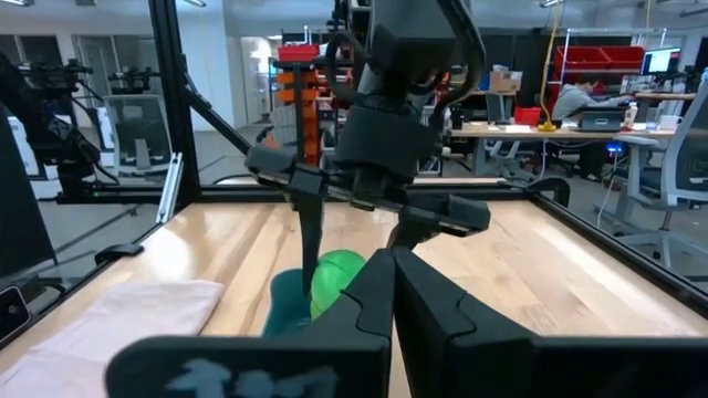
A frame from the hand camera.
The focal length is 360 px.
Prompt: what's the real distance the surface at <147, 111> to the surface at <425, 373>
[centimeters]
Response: 365.1 centimeters

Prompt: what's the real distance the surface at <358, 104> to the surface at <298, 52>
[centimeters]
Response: 226.5 centimeters

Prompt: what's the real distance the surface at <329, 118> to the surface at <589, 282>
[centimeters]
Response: 215.4 centimeters

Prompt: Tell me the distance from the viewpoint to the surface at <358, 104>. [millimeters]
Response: Roughly 248 millimeters from the viewpoint.

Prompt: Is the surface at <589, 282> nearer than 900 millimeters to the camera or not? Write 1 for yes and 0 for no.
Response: 1

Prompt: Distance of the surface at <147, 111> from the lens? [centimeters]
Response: About 311.5 centimeters.

